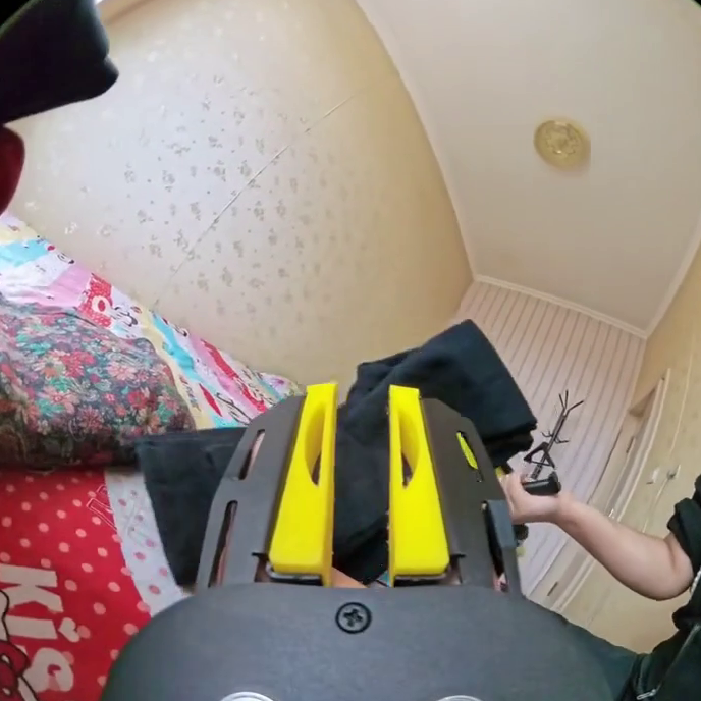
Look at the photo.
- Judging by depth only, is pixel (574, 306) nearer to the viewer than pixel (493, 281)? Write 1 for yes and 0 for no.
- 1
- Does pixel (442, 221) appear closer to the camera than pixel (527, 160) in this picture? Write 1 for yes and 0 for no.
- 0
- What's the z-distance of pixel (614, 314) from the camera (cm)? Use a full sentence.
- The camera is separated from pixel (614, 314) by 272 cm.
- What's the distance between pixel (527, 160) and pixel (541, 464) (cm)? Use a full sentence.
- Measured in 3D, the distance from pixel (527, 160) to pixel (541, 464) is 298 cm.
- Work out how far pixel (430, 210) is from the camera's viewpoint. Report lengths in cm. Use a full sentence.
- Measured from the camera, pixel (430, 210) is 283 cm away.
